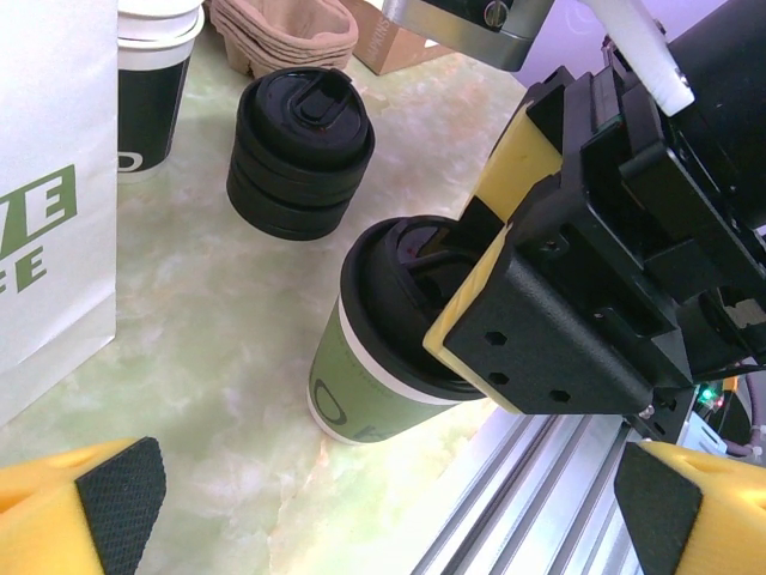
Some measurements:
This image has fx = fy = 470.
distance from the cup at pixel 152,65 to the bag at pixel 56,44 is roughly 0.141 meters
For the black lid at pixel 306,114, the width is 0.073 meters.
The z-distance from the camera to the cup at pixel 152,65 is 0.239 meters.
